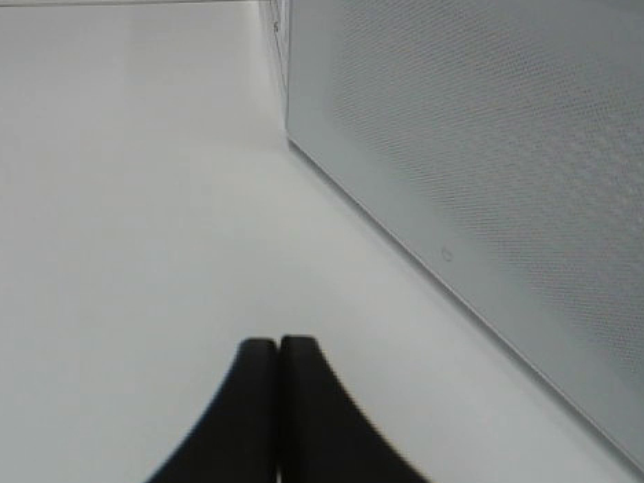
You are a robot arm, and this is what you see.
Q: Which is nearest the camera out of the spot at pixel <637, 33> and the open door seen at <498, 157>?
A: the spot at pixel <637, 33>
Q: What is the depth value of the spot at pixel <201, 146> (cm)?
A: approximately 37.0 cm
Q: Does the spot at pixel <40, 436> or the spot at pixel <297, 435> sit farther from the camera?
A: the spot at pixel <40, 436>
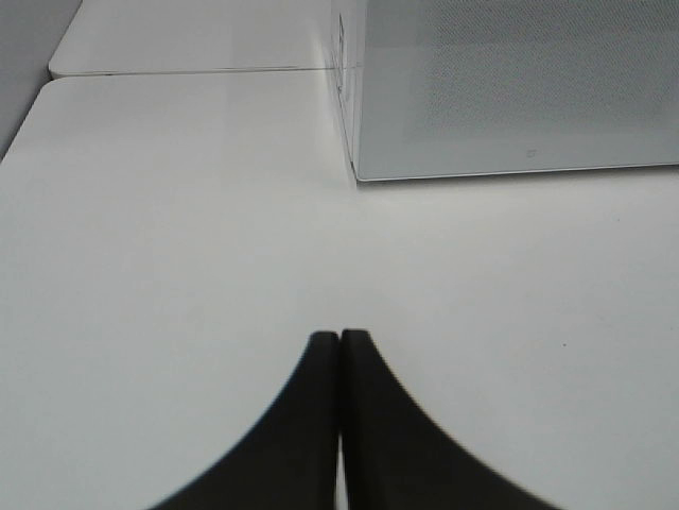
Q: Which is nearest the camera out of the spot at pixel <539, 115> and the spot at pixel <94, 472>?
A: the spot at pixel <94, 472>
Q: What is the depth value of the table seen at <160, 267> (cm)?
A: approximately 32.2 cm
Q: Does the spot at pixel <648, 443> or the spot at pixel <645, 163> sit farther from the camera?
A: the spot at pixel <645, 163>
